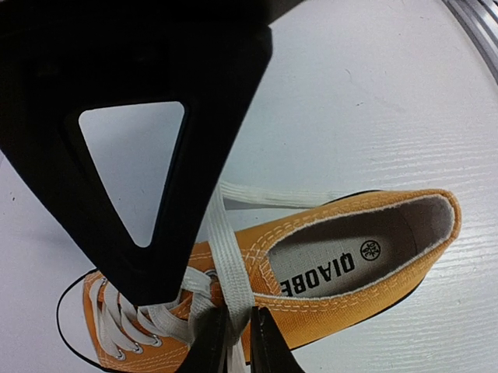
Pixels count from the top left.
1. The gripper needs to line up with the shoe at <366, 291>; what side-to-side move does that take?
right: 4.8 cm
